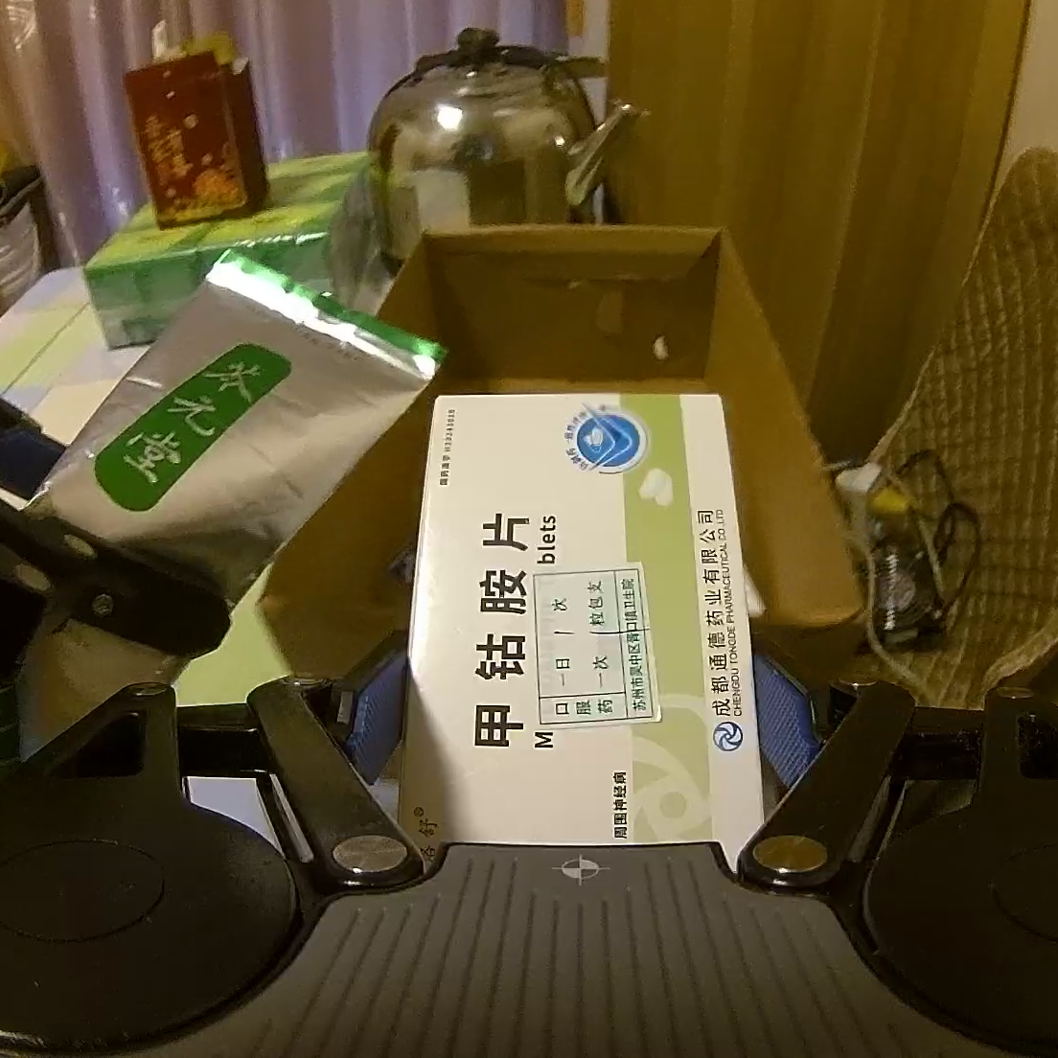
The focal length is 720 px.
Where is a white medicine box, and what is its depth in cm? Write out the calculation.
Position in the image: (581, 608)
Edges: (412, 618), (747, 629)
Span in pixels = √((747 − 412)² + (629 − 618)²) = 335 px
Actual span ≈ 6.4 cm
Distance = focal length × actual span / span in pixels = 720 × 6.4 / 335 = 13.8 cm
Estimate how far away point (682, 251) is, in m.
0.480
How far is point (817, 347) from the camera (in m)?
0.921
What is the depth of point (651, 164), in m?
0.745
